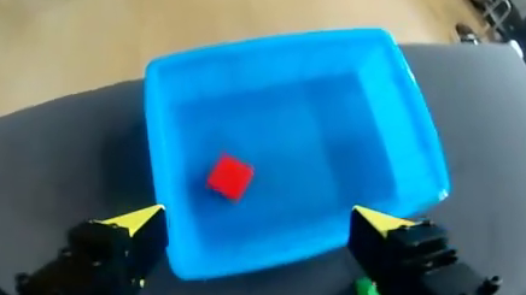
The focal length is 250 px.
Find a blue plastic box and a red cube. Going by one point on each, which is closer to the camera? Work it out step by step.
Blue plastic box: pixel (320, 108), depth: about 26.0 cm
Red cube: pixel (231, 177), depth: about 20.0 cm
Compare the depths: 20.0 < 26.0
Closer: red cube
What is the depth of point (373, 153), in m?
0.245
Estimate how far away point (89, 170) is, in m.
0.225
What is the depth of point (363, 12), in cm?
132.8
